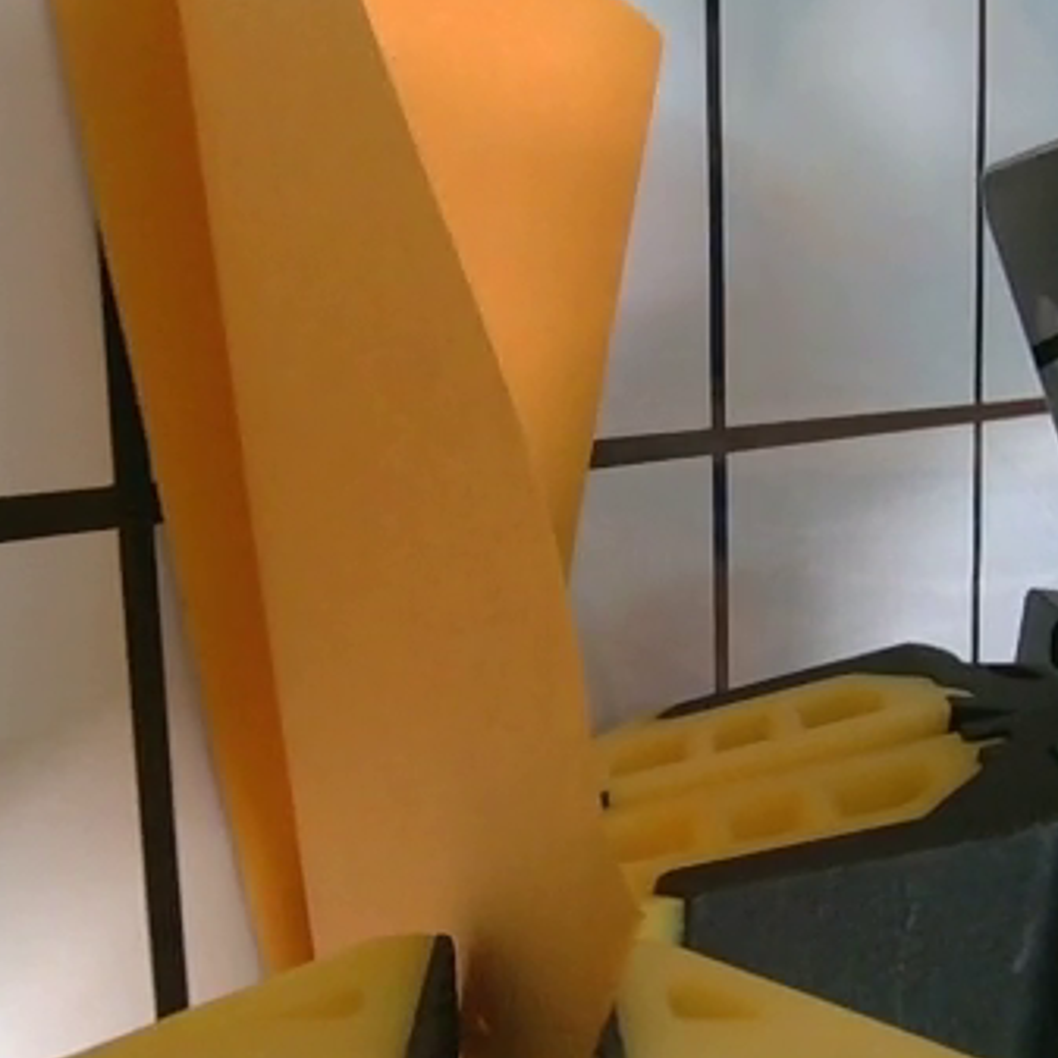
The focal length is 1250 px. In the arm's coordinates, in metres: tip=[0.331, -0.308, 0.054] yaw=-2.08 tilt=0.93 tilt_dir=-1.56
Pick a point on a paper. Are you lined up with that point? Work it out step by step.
Paper: pixel (252, 92)
Spot straight below the gripper: (181, 870)
Offset right in the image ≈ -0.015 m (as if seen from straight overhead; perspective puts the point's pixel right of the landing spot)
Offset up in the image ≈ 0.066 m
Image right, in the arm's axes = (cos(yaw), sin(yaw)) = (cos(-2.08), sin(-2.08)) = (-0.487, -0.873)
Image up, in the arm's axes = (-sin(yaw), cos(yaw)) = (0.873, -0.487)
Move = offset right × image right + offset up × image up = -0.015 × (-0.487, -0.873) + 0.066 × (0.873, -0.487) = (0.065, -0.019) m
Target = tip + move = (0.331, -0.308) + (0.065, -0.019) = (0.396, -0.327) m
Distance to move = √(0.065² + (-0.019)²) = 0.068 m
Lined up (within 0.02 m)? 0.068 ≥ 0.02, so no
